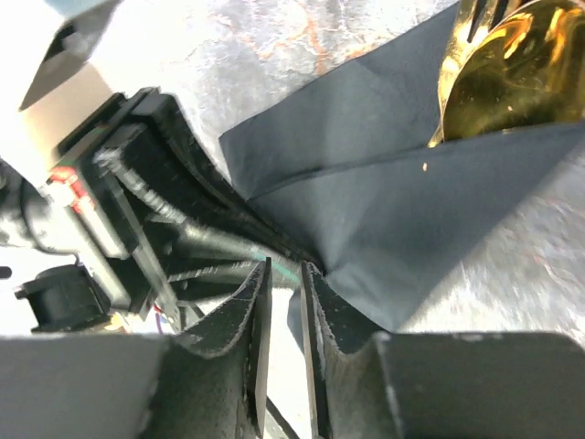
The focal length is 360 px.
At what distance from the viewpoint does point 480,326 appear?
13.9 cm

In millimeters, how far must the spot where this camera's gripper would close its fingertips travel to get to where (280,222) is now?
61

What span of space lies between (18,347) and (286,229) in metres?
0.17

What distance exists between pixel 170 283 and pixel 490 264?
0.14 m

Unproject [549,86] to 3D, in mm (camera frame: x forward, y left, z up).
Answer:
(94, -69, 36)

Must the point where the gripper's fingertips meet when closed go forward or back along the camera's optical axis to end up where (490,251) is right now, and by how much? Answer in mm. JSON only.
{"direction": "back", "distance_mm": 23}

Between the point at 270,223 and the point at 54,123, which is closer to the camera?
the point at 54,123

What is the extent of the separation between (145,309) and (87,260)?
0.04m

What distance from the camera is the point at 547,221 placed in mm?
109

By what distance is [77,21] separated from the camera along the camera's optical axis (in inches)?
4.53

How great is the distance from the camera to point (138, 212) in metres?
0.15

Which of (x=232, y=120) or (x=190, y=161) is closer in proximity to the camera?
(x=190, y=161)

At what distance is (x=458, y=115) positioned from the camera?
0.11 metres

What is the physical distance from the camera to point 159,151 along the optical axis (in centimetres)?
15.0

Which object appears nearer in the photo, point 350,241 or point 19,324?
point 350,241

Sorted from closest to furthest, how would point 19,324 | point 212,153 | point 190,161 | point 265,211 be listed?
1. point 190,161
2. point 265,211
3. point 212,153
4. point 19,324

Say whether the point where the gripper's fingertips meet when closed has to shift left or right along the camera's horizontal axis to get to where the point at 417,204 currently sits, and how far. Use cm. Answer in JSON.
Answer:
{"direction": "right", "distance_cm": 5.1}

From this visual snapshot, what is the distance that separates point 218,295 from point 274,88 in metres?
0.12

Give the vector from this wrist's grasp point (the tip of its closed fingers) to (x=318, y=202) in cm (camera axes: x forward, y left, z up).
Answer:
(3.4, -1.6, 3.0)

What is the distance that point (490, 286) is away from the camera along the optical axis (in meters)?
0.13

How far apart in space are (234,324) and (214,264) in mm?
101

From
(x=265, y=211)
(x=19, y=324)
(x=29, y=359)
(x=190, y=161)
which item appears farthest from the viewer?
(x=19, y=324)

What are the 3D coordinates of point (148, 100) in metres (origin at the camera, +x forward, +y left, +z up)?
(0.156, 0.063, 0.053)

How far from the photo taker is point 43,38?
4.05 inches

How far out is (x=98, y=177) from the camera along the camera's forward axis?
0.14 meters

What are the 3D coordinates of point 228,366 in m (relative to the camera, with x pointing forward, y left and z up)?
(0.066, 0.011, -0.027)

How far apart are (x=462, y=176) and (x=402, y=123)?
0.099 feet
